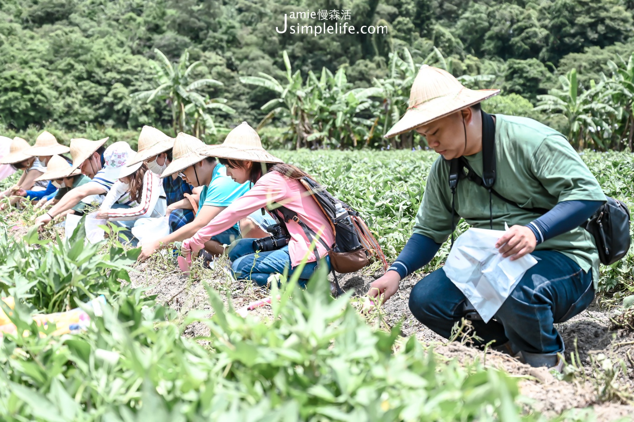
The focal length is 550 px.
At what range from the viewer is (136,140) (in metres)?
29.8

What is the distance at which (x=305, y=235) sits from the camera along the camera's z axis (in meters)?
3.76

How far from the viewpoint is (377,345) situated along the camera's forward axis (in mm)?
1265

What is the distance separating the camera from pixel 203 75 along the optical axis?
40.8 m

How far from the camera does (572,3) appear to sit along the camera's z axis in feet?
148

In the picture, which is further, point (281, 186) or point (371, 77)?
point (371, 77)

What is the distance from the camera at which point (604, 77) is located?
19.1m

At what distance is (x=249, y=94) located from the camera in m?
42.7

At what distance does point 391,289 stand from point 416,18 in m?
56.0

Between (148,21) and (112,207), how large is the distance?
52.1m

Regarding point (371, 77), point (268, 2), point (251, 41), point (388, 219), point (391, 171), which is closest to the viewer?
point (388, 219)

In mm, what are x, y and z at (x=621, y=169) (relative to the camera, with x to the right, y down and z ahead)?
(3203, -433, 5781)

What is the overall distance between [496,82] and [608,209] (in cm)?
4038

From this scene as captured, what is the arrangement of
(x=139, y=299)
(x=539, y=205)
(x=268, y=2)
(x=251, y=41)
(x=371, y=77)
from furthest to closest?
(x=268, y=2) → (x=251, y=41) → (x=371, y=77) → (x=539, y=205) → (x=139, y=299)

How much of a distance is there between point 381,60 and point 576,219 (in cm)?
4344

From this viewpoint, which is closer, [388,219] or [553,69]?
[388,219]

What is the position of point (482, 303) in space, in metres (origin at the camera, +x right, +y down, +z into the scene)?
(0.76, 0.42, 2.52)

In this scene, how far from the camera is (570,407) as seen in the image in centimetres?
174

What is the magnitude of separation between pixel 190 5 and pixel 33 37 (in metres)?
14.2

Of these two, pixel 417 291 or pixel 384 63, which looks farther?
pixel 384 63

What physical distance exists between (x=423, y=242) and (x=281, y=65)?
46847 mm

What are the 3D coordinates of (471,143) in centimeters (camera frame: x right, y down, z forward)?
(72, -31, 255)

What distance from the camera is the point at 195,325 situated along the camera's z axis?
128 inches
